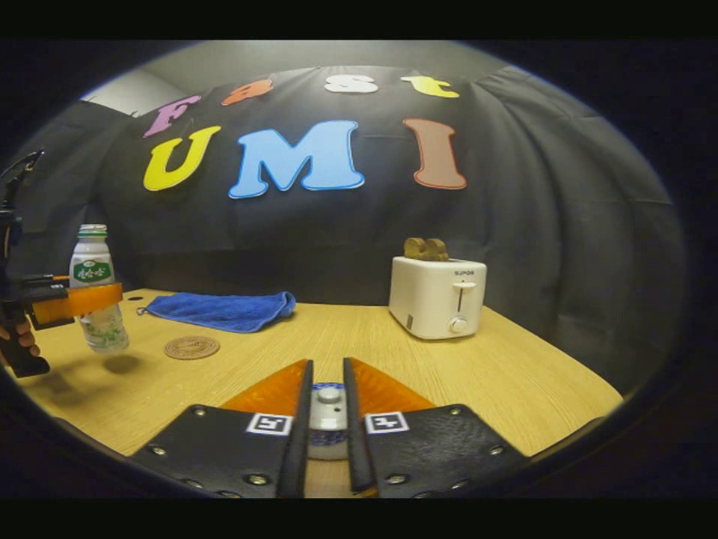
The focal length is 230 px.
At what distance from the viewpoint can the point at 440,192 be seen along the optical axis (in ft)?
1.810

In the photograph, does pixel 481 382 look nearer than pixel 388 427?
No

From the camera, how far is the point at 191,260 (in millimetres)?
543

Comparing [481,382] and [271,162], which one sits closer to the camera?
[481,382]

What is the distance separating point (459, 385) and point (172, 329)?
1.703ft

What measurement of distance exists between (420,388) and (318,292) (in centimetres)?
40.8

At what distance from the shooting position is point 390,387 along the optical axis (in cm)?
10.1

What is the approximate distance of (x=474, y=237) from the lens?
1.883 feet

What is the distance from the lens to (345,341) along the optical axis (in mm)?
377

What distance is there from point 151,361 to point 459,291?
0.529 metres

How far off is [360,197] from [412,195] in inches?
5.47

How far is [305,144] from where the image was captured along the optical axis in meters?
0.507

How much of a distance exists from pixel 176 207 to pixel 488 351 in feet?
2.929

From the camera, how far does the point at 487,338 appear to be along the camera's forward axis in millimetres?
382

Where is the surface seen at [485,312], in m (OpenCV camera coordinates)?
(0.376, 0.125, 0.558)

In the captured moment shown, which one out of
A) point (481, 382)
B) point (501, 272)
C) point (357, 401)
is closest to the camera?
point (357, 401)

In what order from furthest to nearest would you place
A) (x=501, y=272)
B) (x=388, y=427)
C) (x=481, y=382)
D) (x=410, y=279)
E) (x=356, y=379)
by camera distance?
1. (x=501, y=272)
2. (x=410, y=279)
3. (x=481, y=382)
4. (x=356, y=379)
5. (x=388, y=427)

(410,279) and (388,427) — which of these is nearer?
(388,427)

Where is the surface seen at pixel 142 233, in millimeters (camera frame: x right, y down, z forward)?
(-720, -172, 485)

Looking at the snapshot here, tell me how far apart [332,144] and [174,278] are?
2.201 feet

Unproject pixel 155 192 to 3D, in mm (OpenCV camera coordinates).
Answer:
(-649, -330, 470)

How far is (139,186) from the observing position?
44.6 centimetres

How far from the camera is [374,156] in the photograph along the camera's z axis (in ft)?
1.730
